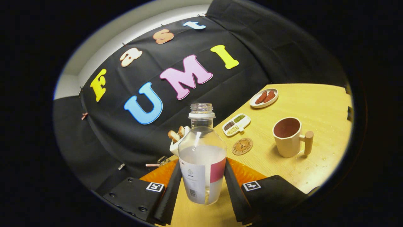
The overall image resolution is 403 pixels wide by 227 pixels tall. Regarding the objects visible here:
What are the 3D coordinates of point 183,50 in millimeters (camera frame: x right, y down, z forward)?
(-183, -687, 724)

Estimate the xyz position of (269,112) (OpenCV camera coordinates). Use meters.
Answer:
(0.352, -0.033, 0.479)

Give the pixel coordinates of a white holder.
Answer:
(178, 141)

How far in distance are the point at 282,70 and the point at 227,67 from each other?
627 mm

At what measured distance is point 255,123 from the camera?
484 mm

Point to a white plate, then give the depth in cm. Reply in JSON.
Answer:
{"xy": [264, 98], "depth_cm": 60.1}

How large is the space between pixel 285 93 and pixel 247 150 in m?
0.50

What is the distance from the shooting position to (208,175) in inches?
4.03

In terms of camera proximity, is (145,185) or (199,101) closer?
(145,185)

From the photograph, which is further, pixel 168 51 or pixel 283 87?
pixel 168 51

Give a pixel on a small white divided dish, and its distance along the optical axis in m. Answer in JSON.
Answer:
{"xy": [237, 124], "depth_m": 0.558}

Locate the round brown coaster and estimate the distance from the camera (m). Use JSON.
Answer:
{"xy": [242, 146], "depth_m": 0.397}

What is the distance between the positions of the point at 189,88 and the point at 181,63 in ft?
0.88

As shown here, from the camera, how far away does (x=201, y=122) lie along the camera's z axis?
119 mm

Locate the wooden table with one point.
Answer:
(317, 164)

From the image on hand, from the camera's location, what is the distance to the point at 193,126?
124 millimetres

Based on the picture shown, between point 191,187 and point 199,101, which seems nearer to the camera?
point 191,187

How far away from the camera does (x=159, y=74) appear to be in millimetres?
707

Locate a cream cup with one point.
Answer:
[288, 137]

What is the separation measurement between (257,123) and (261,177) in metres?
0.45

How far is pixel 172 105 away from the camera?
754 mm

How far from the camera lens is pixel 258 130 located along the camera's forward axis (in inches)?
16.96

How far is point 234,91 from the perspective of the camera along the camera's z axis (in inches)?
33.71
